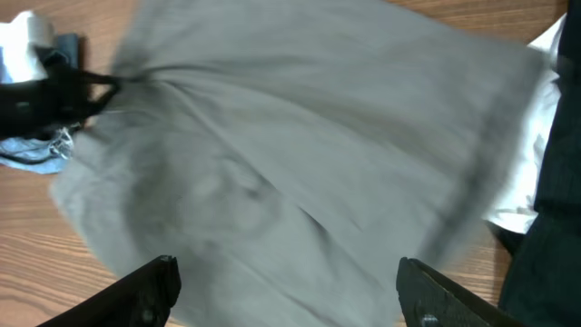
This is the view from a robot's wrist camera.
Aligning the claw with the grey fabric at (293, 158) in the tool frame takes 5 mm to the right and 72 mm down.
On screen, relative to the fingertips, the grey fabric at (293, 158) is higher.
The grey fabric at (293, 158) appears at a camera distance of 356 mm.
